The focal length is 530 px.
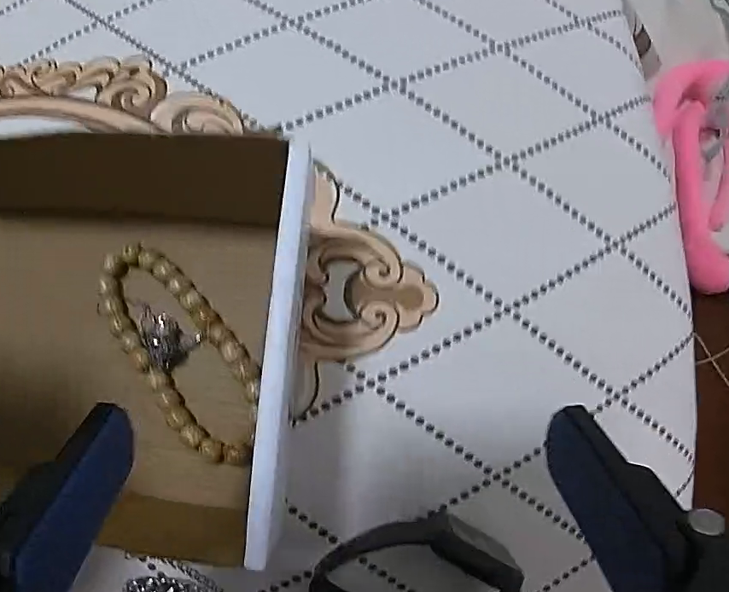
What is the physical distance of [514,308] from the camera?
20.9 centimetres

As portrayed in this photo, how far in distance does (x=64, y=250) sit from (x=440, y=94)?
0.598 ft

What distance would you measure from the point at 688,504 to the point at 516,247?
14.5cm

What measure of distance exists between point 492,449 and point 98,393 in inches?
6.13

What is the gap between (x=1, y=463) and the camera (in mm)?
176

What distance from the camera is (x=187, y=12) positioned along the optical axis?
232 millimetres

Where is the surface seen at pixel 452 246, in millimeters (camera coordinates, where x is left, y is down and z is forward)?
(-36, -20, 213)

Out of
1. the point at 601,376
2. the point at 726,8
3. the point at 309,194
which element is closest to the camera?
the point at 309,194

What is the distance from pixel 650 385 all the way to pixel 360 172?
0.157 metres

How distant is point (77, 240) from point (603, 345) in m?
0.228

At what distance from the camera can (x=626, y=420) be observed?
20.1 centimetres

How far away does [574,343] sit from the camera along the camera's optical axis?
0.208m

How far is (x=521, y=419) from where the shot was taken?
199mm

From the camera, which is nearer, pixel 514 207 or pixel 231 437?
pixel 231 437

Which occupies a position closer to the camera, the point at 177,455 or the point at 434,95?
the point at 177,455

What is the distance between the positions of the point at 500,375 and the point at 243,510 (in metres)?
0.111

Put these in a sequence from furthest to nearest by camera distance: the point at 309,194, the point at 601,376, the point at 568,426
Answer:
the point at 601,376
the point at 309,194
the point at 568,426

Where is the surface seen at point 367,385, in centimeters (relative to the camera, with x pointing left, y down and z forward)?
(-0.1, 3.4, 19.8)

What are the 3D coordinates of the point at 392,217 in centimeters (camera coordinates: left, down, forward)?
(-1.1, -3.2, 21.4)

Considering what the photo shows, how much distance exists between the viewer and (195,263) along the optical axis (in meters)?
0.200

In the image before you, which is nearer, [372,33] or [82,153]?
[82,153]

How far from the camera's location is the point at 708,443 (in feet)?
2.078

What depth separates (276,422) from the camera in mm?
126
